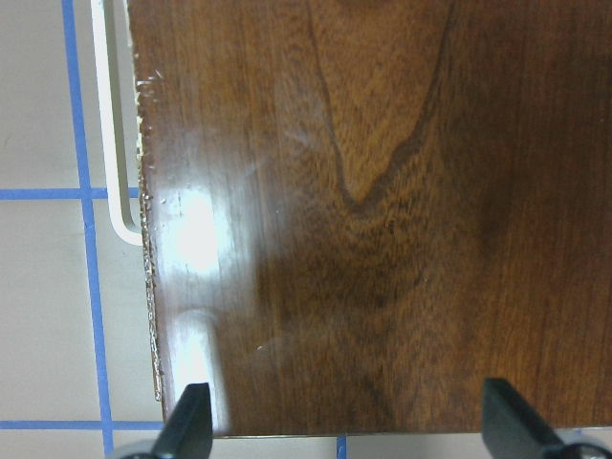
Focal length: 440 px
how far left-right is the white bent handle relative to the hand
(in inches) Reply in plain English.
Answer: 5.1 inches left, more or less.
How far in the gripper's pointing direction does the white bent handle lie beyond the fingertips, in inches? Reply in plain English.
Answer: That'd be 4.2 inches.
